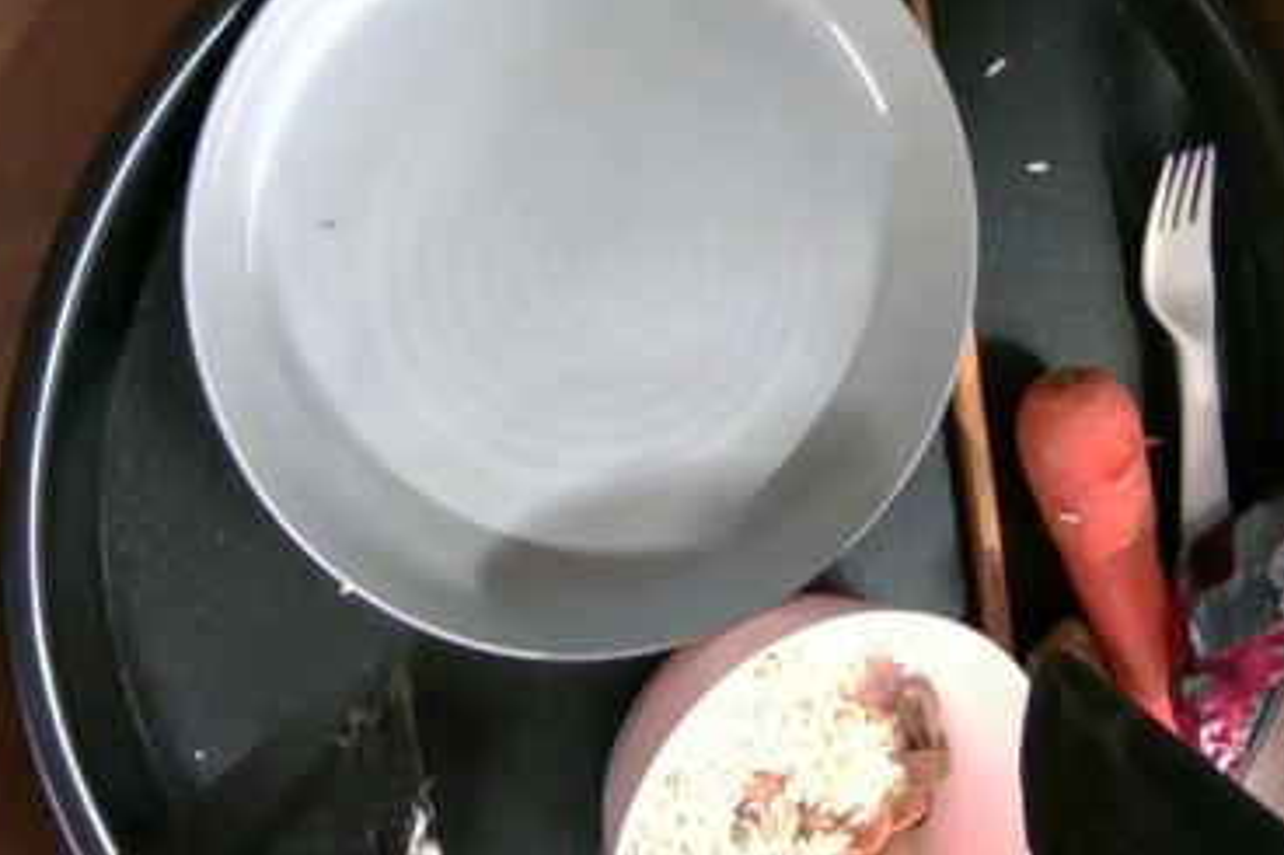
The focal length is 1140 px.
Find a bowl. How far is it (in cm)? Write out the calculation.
Location: (580, 197)
Edges: (183, 249), (971, 249)
Span in pixels = 971 - 183 = 788 px
True span ≈ 18.5 cm
Distance = focal length * true span / span in pixels = 1140 * 18.5 / 788 = 26.8 cm
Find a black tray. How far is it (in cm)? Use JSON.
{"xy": [179, 626], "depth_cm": 24.9}
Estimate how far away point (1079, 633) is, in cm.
32.6
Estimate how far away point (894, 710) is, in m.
0.304
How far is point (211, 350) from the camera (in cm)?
22.7
